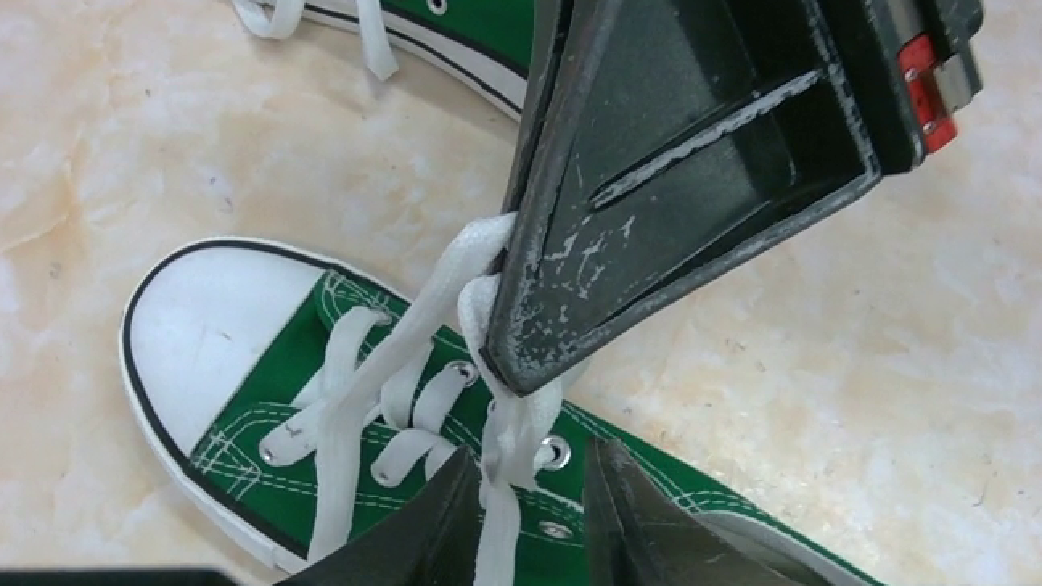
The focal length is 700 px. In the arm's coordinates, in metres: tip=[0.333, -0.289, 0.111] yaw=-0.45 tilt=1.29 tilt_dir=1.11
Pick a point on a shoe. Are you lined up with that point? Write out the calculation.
Shoe: at (328, 416)
Spot straight below the gripper: (538, 459)
Offset right in the picture ≈ -0.056 m
Offset up in the picture ≈ 0.022 m
Picture right, in the arm's axes = (cos(yaw), sin(yaw)) = (cos(-0.45), sin(-0.45)) = (0.900, -0.435)
Picture up, in the arm's axes = (-sin(yaw), cos(yaw)) = (0.435, 0.900)
Move = offset right * picture right + offset up * picture up = -0.056 * (0.900, -0.435) + 0.022 * (0.435, 0.900) = (-0.041, 0.044) m
Goal = tip + move = (0.333, -0.289) + (-0.041, 0.044) = (0.292, -0.245) m
Length of the move = sqrt((-0.041)^2 + 0.044^2) = 0.060 m
Lined up (within 0.02 m)? 0.060 >= 0.02, so no
